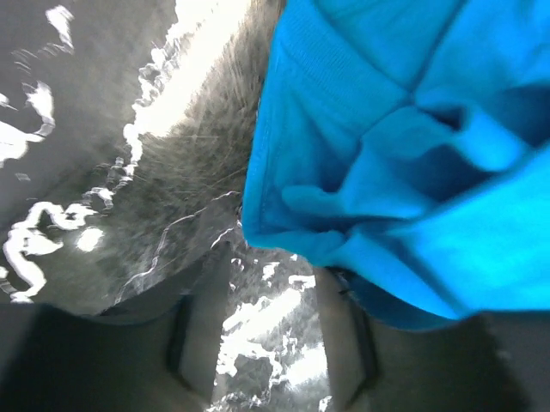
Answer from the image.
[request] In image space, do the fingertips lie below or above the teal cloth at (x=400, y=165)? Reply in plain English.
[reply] The fingertips appear below the teal cloth at (x=400, y=165) in the picture.
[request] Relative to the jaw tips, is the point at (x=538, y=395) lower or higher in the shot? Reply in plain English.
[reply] In the shot, the point at (x=538, y=395) appears lower than the jaw tips.
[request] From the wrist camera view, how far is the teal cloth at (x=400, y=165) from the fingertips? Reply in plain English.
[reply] Right now, the teal cloth at (x=400, y=165) is 6.6 centimeters from the gripper tips.
